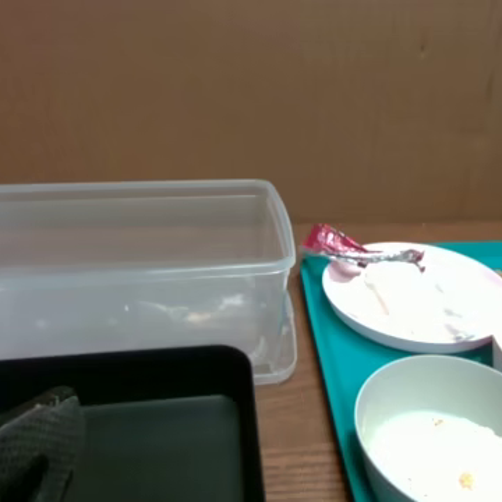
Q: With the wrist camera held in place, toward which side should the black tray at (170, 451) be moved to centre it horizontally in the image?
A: Right.
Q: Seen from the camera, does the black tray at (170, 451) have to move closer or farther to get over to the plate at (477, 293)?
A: Farther.
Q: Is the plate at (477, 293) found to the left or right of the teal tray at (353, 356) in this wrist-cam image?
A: Right.
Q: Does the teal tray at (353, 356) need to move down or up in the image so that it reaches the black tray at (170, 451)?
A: Down.
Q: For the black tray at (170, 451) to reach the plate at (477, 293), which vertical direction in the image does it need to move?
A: Up.
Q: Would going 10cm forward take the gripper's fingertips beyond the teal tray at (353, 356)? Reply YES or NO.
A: NO.
